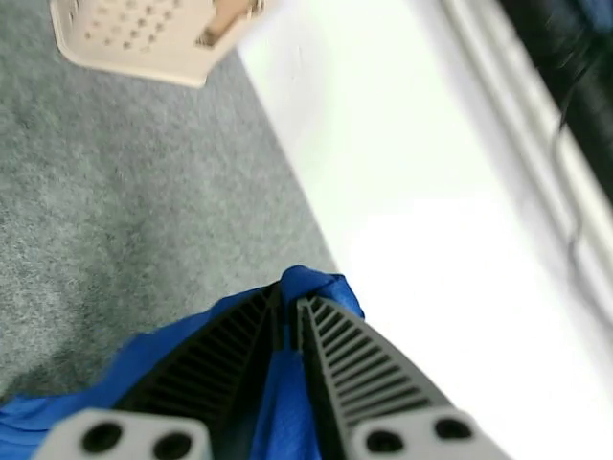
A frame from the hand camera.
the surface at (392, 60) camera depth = 45.0 centimeters.
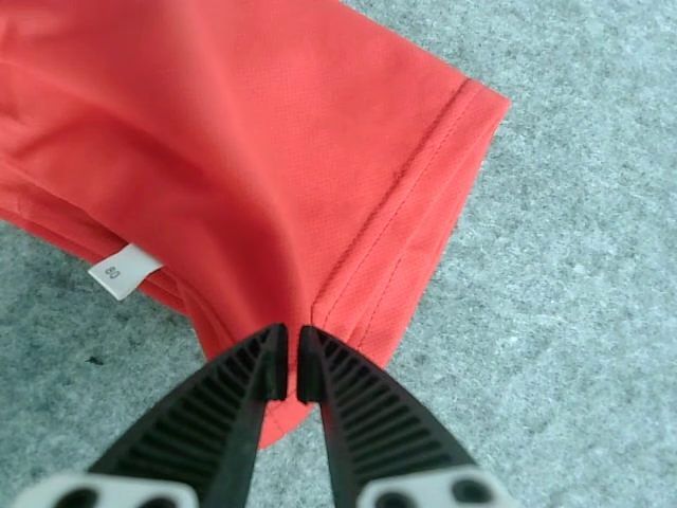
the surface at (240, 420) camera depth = 9.5 centimeters.
